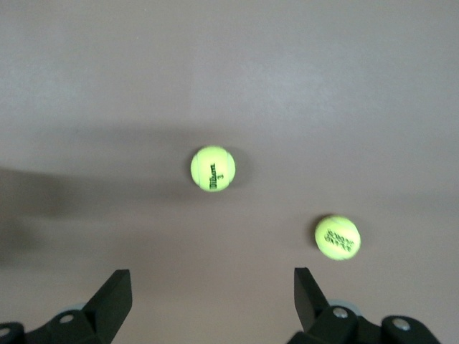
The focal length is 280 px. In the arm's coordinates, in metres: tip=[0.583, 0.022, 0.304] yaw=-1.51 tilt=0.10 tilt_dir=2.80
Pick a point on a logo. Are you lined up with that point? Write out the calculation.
Logo: pixel (214, 168)
Where the gripper would land: (228, 178)
Gap right in the image ≈ -0.021 m
Gap up in the image ≈ 0.016 m
Image right, in the arm's axes = (cos(yaw), sin(yaw)) = (cos(-1.51), sin(-1.51)) = (0.061, -0.998)
Image up, in the arm's axes = (-sin(yaw), cos(yaw)) = (0.998, 0.061)
Move = gap right * image right + gap up * image up = -0.021 * (0.061, -0.998) + 0.016 * (0.998, 0.061) = (0.015, 0.022) m
New position = tip + move = (0.583, 0.022) + (0.015, 0.022) = (0.598, 0.044) m
Distance to move = sqrt(0.015^2 + 0.022^2) = 0.027 m
Lined up (within 0.02 m)? 0.027 >= 0.02, so no
